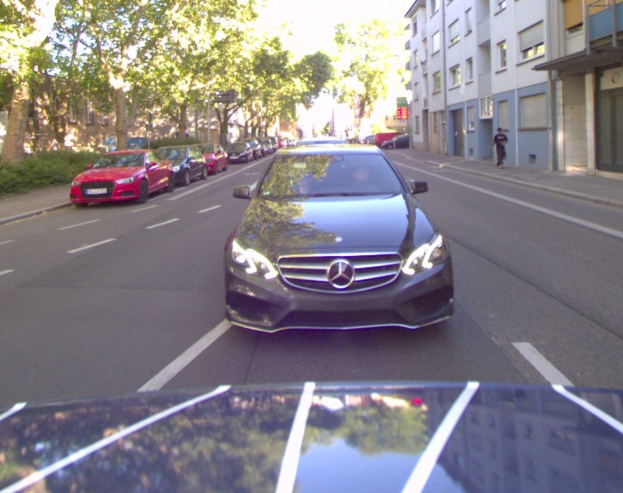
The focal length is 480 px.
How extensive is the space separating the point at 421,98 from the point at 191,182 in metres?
27.5

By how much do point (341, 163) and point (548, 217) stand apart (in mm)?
6176

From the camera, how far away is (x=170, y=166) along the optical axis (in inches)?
599

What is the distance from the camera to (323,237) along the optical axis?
4007 mm

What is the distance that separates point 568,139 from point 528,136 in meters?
3.05

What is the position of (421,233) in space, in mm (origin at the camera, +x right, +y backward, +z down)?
(925, -4106, -128)

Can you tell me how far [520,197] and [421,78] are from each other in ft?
94.1

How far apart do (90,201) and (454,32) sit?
25462mm

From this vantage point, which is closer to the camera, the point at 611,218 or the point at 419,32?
the point at 611,218

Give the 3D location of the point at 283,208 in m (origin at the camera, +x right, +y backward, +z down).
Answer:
(-0.32, -5.73, -0.47)

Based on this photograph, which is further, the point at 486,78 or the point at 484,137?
the point at 484,137

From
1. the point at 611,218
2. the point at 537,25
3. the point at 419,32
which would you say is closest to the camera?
the point at 611,218

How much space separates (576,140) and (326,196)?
1362 centimetres

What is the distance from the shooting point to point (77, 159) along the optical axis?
1873 centimetres

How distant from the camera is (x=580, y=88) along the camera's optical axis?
15994 mm

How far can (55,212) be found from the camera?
12.3 meters

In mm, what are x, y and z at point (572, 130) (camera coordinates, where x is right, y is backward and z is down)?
(9132, -16360, -4026)

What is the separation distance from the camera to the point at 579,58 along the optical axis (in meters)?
13.1

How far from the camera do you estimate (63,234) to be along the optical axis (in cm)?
955

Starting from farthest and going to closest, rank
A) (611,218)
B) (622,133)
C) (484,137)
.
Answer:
(484,137), (622,133), (611,218)

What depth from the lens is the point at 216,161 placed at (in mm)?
21860

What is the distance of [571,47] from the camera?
1547cm

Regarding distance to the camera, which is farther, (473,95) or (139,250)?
(473,95)
